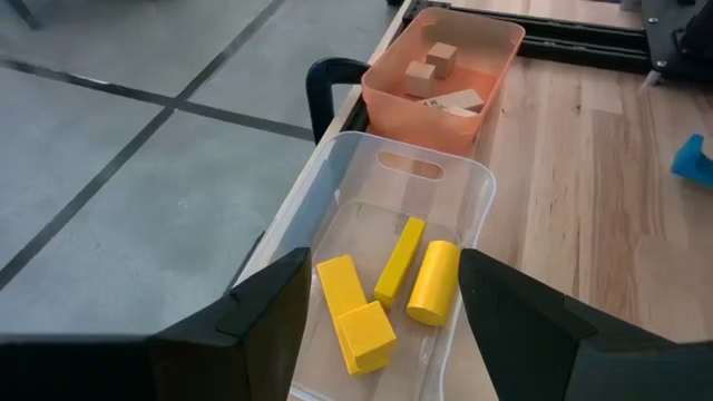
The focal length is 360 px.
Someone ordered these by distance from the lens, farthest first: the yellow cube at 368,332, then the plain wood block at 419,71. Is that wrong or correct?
wrong
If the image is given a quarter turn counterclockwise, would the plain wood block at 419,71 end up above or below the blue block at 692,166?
below
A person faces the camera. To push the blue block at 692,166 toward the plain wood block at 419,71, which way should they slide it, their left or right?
right
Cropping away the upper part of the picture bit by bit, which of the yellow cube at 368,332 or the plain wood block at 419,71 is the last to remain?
the yellow cube
